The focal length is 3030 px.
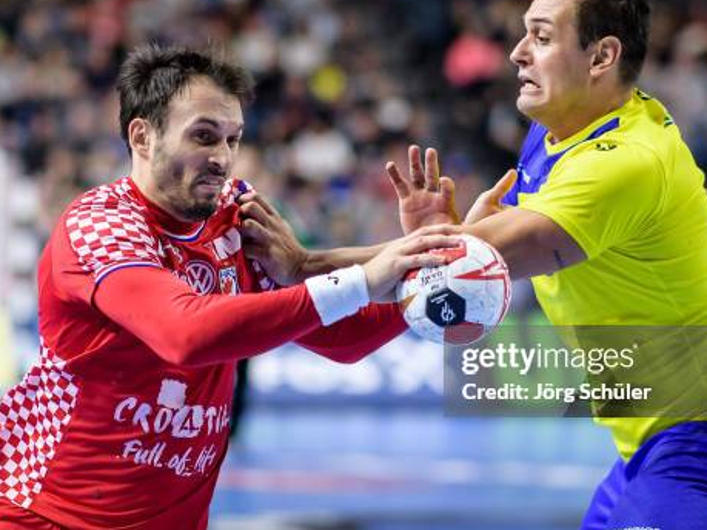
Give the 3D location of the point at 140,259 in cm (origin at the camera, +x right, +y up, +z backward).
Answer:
(-60, 2, -859)

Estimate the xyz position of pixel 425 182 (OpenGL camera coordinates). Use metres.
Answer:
(0.24, 0.27, -10.02)

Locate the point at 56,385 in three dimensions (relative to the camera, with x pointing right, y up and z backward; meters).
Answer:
(-0.88, -0.36, -9.00)

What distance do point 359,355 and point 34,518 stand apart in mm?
1500

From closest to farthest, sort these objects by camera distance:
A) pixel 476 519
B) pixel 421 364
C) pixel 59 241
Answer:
pixel 59 241, pixel 476 519, pixel 421 364

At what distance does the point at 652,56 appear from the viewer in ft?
123

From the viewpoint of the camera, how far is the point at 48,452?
29.5ft

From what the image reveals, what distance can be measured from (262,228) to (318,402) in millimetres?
20843

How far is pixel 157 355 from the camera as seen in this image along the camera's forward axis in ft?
28.0

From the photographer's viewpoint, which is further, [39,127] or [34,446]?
[39,127]

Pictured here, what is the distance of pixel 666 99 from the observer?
36.4m

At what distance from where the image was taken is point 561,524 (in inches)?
771

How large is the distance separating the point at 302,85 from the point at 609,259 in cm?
2720

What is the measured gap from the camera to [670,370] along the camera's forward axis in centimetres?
951

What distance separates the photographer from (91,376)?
892cm

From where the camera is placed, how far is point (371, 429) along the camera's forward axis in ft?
93.1

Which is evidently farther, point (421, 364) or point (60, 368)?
point (421, 364)

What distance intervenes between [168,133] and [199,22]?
92.4 ft

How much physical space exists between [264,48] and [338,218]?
5.60 m

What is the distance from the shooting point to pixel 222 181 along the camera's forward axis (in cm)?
919

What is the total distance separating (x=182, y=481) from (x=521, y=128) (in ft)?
87.0

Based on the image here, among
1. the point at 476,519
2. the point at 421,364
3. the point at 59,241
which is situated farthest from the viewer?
the point at 421,364
